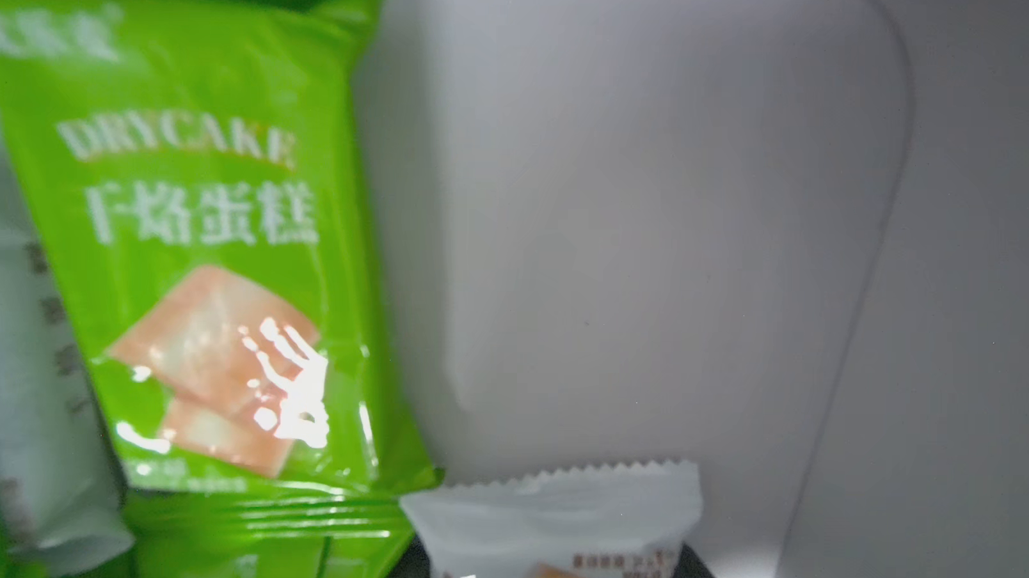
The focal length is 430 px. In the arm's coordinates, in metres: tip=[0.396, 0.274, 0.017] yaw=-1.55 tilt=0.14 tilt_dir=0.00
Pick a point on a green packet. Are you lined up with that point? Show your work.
Green packet: at (197, 234)
Where the gripper would land: (552, 546)
Error right in the picture ≈ -0.055 m
Error up in the picture ≈ 0.066 m
Picture right, in the arm's axes = (cos(yaw), sin(yaw)) = (cos(-1.55), sin(-1.55)) = (0.021, -1.000)
Picture up, in the arm's axes = (-sin(yaw), cos(yaw)) = (1.000, 0.021)
Move = error right * picture right + error up * picture up = -0.055 * (0.021, -1.000) + 0.066 * (1.000, 0.021) = (0.065, 0.056) m
New position = tip + move = (0.396, 0.274) + (0.065, 0.056) = (0.461, 0.330) m
Length of the move = sqrt(0.065^2 + 0.056^2) = 0.086 m
Lined up (within 0.02 m)? 0.086 >= 0.02, so no
